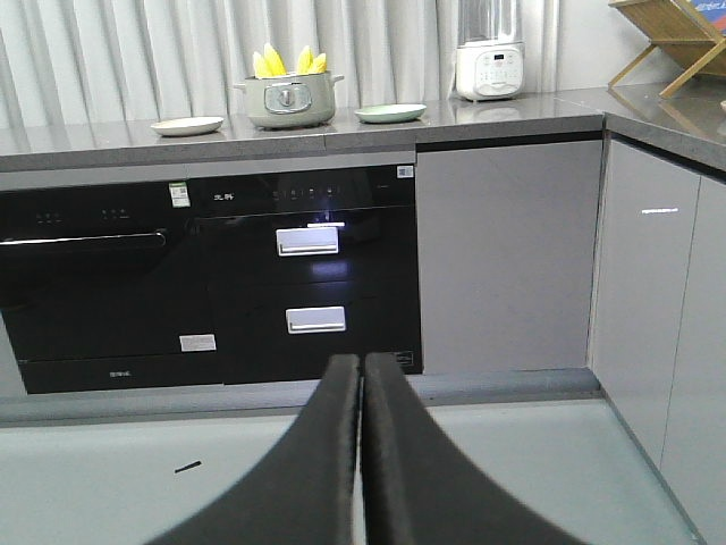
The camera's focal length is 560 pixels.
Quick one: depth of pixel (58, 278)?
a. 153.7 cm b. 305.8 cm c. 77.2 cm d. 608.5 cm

a

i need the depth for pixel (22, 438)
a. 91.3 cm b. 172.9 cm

b

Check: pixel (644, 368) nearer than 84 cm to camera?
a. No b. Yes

a

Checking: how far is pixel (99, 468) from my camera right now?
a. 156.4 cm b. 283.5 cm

a

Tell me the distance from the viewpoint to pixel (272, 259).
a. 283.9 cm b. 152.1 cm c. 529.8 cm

b

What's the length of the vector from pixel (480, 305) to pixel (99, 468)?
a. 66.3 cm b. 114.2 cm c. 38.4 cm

b

